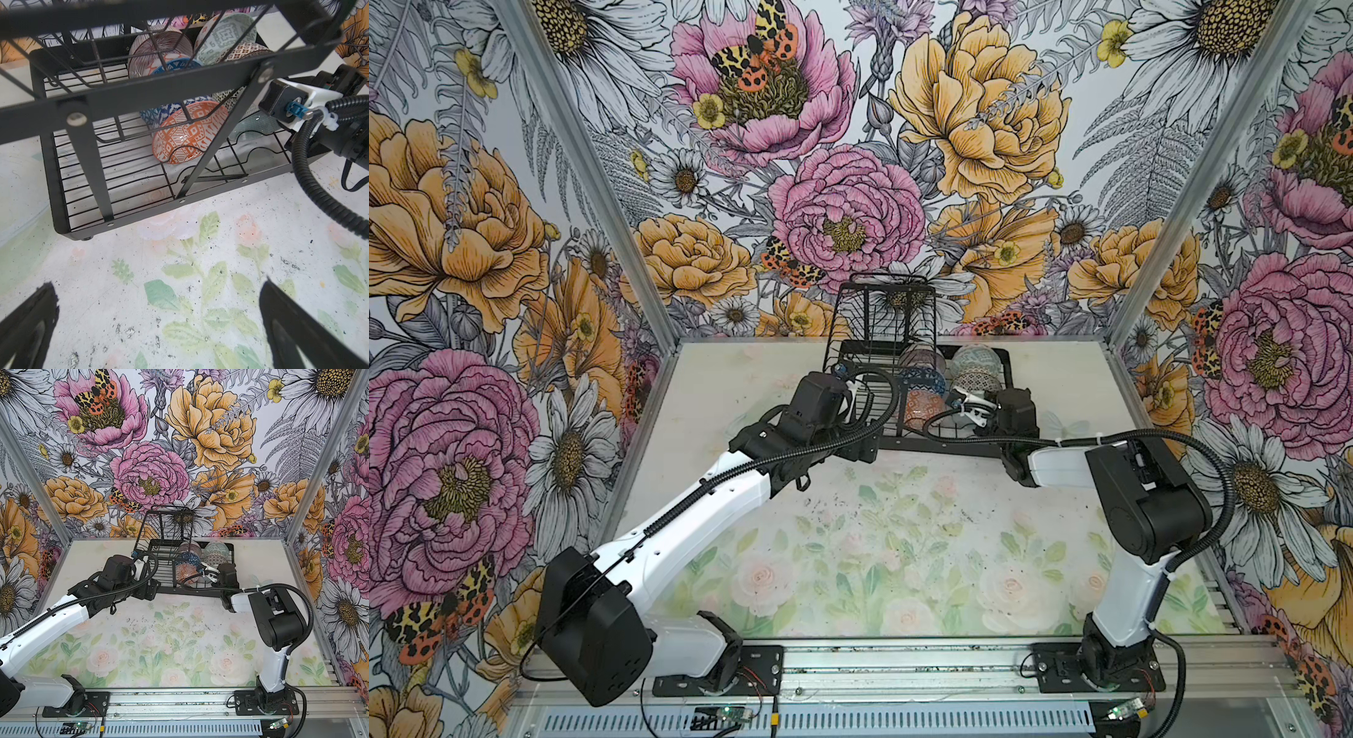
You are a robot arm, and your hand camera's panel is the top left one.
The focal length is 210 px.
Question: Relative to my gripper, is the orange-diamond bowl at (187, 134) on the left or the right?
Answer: Right

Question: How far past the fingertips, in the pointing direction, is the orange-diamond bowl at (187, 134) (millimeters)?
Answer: 281 mm

